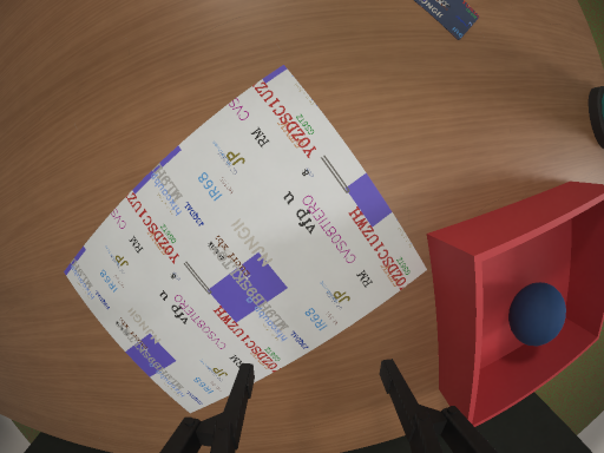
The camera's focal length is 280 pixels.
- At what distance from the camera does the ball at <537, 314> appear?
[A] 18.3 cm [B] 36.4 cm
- [A] 18.3 cm
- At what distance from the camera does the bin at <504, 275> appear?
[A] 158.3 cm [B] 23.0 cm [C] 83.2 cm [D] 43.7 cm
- [B] 23.0 cm
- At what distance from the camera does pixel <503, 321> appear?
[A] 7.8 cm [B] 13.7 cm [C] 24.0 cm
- [C] 24.0 cm
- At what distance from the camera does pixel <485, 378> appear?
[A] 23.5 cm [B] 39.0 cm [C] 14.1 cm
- [A] 23.5 cm
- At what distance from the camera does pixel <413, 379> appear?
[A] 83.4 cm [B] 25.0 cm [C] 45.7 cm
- [B] 25.0 cm
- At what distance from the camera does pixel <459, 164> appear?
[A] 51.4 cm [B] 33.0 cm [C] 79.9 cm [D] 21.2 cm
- [D] 21.2 cm
